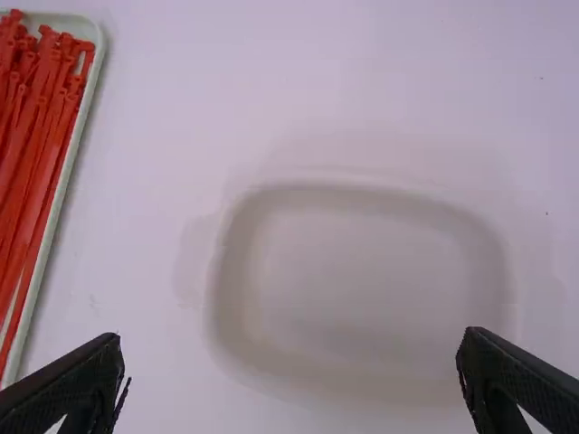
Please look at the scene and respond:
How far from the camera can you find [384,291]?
25.3 centimetres

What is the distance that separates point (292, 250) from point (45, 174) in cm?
22.3

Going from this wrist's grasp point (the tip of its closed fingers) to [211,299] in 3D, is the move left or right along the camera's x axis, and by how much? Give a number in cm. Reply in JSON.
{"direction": "left", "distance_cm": 5.2}

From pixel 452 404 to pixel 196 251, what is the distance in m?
0.212

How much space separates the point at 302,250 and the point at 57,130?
23.9cm

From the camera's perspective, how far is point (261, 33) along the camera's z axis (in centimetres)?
30.9

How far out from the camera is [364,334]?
249mm

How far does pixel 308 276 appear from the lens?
0.262 metres

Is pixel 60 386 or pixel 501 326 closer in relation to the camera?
pixel 60 386

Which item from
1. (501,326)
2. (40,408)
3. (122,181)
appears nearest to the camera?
(40,408)

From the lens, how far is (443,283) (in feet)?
0.812

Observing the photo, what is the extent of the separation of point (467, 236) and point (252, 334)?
6.60 inches

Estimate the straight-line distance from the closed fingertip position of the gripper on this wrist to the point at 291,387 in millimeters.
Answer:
177

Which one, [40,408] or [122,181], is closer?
[40,408]

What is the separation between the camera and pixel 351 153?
0.278 metres

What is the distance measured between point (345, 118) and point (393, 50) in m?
0.072

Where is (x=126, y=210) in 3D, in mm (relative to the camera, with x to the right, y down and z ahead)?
(-137, -9, 295)

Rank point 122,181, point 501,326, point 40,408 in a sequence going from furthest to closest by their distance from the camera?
point 122,181 > point 501,326 > point 40,408

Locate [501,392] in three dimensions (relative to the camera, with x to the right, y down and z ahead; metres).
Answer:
(0.047, 0.038, 0.079)

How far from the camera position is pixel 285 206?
0.267m

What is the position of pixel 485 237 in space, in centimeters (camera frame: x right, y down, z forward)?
(13.7, 1.1, 24.8)

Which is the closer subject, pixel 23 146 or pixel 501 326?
pixel 501 326

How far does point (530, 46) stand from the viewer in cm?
27.4

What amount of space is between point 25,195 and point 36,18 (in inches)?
6.95

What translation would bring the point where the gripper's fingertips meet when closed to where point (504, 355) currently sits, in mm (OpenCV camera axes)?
(45, -6, -19)

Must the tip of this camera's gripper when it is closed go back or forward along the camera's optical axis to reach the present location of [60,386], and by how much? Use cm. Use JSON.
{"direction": "back", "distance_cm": 2.5}

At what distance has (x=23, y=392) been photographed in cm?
6.4
